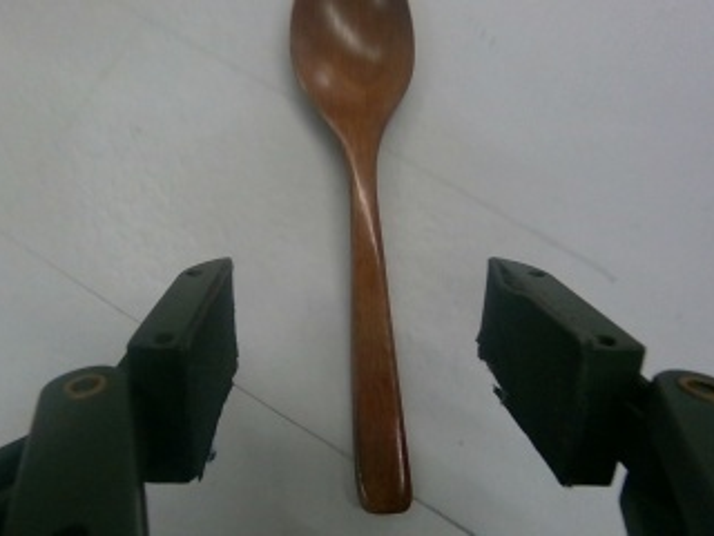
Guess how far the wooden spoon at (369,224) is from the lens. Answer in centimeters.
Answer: About 15.4 cm.
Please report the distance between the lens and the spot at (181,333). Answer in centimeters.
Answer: About 7.0 cm.
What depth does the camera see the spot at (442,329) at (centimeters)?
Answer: About 15.8 cm.
